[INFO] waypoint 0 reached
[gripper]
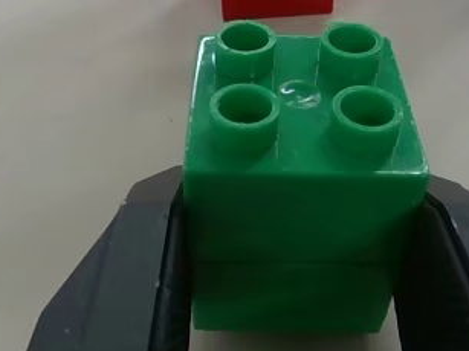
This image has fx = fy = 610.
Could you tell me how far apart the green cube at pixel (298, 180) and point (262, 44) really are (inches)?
1 inch
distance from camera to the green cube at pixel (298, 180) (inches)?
3 inches
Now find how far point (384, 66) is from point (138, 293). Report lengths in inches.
2 inches
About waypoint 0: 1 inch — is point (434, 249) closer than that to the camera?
no
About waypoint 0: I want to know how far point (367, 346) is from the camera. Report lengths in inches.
4 inches
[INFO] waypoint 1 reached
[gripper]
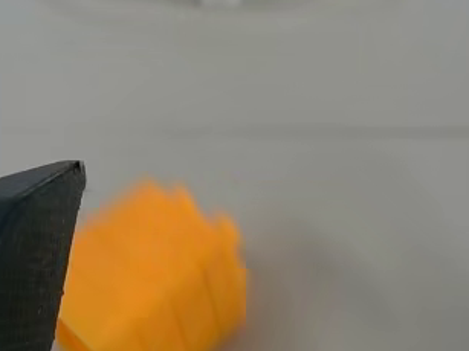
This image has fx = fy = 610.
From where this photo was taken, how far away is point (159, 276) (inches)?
5 inches
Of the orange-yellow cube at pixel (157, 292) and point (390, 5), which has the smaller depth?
the orange-yellow cube at pixel (157, 292)
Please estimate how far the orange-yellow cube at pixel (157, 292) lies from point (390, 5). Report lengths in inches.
9 inches
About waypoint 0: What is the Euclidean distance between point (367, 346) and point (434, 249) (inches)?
1 inch
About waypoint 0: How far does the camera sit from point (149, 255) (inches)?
3 inches
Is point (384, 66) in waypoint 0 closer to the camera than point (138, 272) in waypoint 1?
yes
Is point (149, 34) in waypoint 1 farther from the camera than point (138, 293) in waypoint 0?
yes
